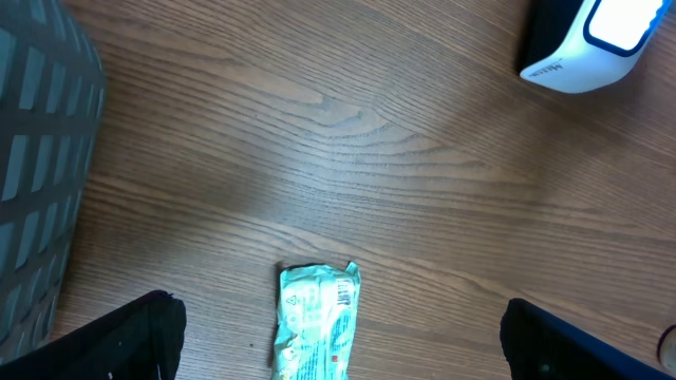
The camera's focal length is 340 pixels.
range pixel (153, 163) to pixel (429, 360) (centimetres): 34.0
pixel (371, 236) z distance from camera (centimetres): 33.7
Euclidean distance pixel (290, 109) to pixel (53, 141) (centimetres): 17.3
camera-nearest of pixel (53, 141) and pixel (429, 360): pixel (53, 141)
